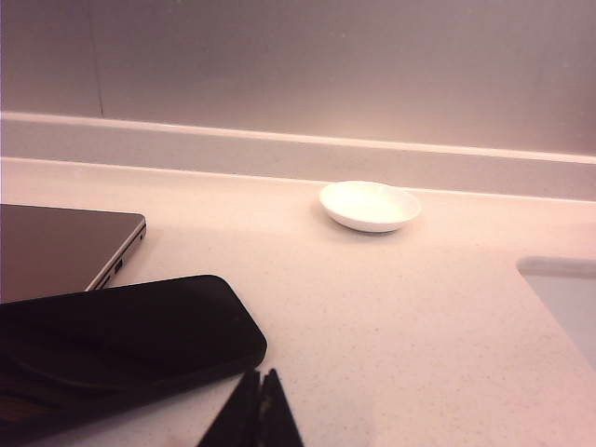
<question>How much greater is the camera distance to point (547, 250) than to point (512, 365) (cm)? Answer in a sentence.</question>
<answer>The offset in depth of point (547, 250) relative to point (512, 365) is 14.3 centimeters.</answer>
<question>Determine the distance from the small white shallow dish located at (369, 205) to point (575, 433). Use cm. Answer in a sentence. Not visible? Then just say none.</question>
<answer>The actual distance between the small white shallow dish located at (369, 205) and point (575, 433) is close to 27.3 centimeters.</answer>
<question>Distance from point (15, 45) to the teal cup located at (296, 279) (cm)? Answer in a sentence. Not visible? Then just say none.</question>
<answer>none</answer>
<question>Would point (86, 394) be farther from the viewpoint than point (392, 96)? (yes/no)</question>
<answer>No.</answer>
